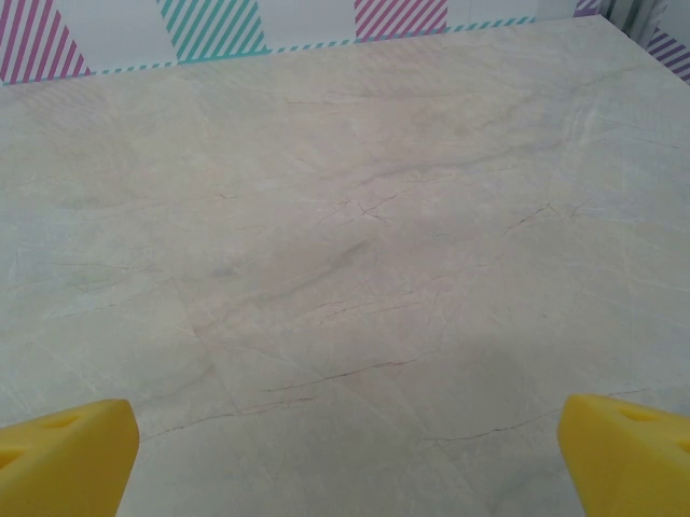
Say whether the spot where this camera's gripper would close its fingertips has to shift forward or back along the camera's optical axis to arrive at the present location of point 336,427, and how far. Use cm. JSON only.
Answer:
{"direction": "forward", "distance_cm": 7.0}

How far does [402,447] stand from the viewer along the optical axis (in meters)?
0.156

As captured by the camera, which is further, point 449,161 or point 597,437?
point 449,161

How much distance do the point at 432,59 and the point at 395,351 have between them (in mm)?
271

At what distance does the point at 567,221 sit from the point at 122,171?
276 millimetres

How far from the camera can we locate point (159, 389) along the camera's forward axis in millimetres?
178

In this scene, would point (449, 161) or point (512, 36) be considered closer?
point (449, 161)

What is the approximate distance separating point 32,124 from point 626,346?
424 mm

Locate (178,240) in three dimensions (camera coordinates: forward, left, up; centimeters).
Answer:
(23.6, 9.0, 1.1)

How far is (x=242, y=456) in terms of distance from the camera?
0.158 meters

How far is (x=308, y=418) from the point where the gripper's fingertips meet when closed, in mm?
79

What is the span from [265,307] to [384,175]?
11.2 cm

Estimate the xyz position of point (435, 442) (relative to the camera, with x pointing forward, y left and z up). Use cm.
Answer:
(15.6, -3.5, -6.7)

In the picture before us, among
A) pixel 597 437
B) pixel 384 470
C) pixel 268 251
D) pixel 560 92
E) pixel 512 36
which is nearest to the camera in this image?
pixel 597 437

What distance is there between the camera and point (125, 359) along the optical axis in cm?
18.9

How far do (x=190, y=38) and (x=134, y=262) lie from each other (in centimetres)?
27.5

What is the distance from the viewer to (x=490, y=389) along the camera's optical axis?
0.167m

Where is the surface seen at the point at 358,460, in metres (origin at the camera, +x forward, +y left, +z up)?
(0.154, -0.007, -0.073)

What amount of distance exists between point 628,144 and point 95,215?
1.079 feet

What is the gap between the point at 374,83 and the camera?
1.089 feet

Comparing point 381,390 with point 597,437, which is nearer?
point 597,437

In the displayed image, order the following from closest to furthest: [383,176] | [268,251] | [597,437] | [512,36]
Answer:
1. [597,437]
2. [268,251]
3. [383,176]
4. [512,36]

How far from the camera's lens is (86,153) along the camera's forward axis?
0.302 m

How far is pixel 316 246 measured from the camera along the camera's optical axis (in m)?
0.224

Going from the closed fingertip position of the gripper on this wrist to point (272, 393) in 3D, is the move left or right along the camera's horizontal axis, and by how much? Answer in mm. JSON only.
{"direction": "left", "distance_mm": 29}

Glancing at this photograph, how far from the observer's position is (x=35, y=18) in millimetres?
377

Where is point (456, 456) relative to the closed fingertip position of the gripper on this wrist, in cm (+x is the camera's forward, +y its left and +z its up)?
(5.9, -4.1, -3.6)
